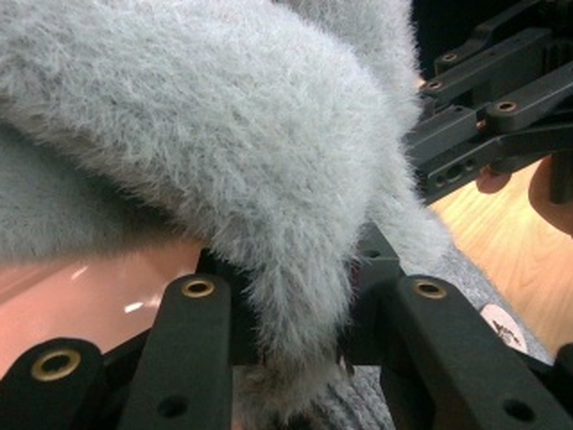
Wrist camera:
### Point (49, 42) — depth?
67 millimetres

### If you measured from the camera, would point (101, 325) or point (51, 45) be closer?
point (51, 45)

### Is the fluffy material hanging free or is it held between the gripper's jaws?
Part of it is held between the gripper's jaws.

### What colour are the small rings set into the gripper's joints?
They are a brassy gold colour.

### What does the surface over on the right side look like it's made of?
Light-coloured wood

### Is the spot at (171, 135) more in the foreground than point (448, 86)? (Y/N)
Y

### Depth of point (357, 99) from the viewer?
82 millimetres

